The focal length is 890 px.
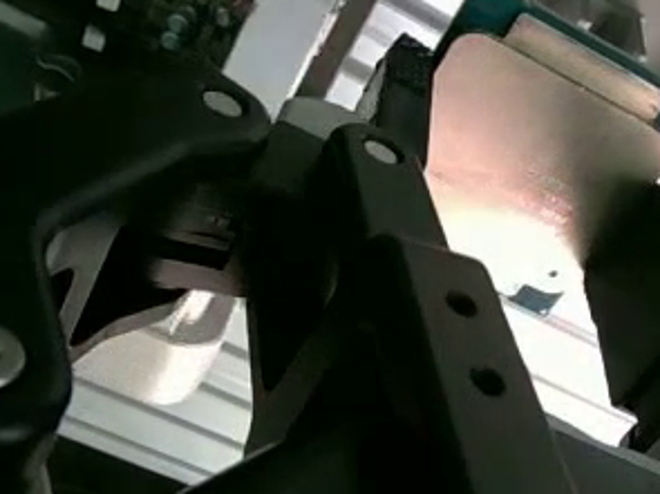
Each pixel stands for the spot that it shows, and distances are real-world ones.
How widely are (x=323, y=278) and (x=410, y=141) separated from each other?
1.00 inches

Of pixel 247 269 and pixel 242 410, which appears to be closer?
pixel 247 269

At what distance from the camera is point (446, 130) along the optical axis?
0.141 metres

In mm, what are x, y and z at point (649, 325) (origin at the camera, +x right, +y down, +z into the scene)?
(48, 12, 130)

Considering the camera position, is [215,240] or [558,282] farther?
[558,282]

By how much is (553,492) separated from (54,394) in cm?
3.9

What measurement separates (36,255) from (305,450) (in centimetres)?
2.8

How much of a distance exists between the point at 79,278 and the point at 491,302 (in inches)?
1.66

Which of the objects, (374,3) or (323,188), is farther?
(374,3)

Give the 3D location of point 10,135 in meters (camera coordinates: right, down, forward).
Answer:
(-0.031, -0.011, 0.091)

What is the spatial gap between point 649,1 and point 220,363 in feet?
1.039

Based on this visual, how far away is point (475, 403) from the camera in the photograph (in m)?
0.075

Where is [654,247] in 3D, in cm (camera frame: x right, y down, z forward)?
(5.2, 0.0, 13.7)

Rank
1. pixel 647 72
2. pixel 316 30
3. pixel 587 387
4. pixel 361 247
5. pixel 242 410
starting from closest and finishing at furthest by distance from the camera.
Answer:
pixel 361 247 → pixel 647 72 → pixel 316 30 → pixel 587 387 → pixel 242 410

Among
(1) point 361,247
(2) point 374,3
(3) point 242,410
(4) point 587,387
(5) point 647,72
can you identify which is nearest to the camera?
(1) point 361,247

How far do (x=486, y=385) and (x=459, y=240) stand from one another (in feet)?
0.246

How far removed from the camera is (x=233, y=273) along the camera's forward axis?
111 mm

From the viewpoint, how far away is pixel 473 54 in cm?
13.3

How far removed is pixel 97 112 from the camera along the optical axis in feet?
0.323

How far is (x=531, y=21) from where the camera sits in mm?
132

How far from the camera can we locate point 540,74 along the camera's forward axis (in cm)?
13.4

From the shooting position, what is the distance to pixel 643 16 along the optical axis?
346mm

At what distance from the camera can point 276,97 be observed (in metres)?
0.216
